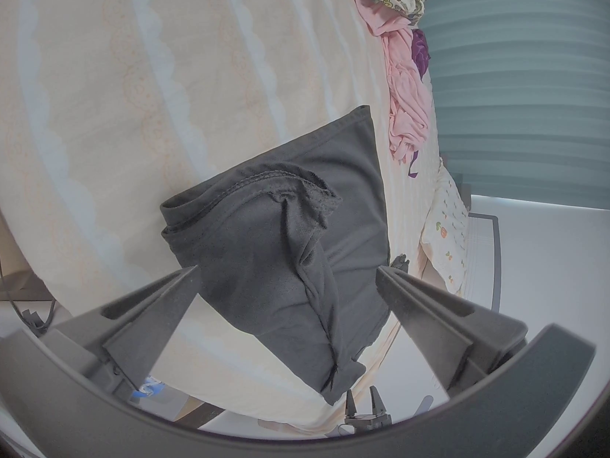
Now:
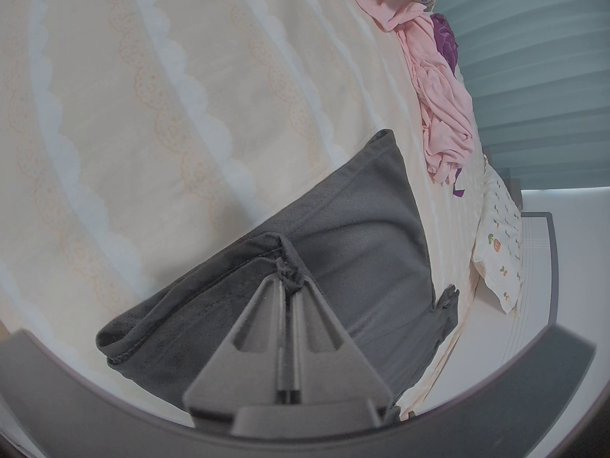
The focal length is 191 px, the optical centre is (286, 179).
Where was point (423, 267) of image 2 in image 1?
[382, 221]
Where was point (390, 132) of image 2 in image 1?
[368, 106]
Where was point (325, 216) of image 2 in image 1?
[323, 149]
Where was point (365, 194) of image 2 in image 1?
[348, 144]
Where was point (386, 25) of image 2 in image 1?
[375, 31]
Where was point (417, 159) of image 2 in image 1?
[383, 136]
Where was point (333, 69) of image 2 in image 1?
[336, 55]
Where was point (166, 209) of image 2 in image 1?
[232, 115]
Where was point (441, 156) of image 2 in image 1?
[401, 138]
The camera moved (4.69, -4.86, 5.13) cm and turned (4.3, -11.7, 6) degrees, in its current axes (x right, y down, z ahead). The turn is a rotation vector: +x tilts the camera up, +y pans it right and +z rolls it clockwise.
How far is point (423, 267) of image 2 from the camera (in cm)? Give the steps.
In image 1: (382, 221)
Lens distortion: too large to triangulate
Depth ≈ 21.9 cm
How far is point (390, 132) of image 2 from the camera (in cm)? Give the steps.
In image 1: (368, 106)
Lens distortion: too large to triangulate
Depth ≈ 16.7 cm
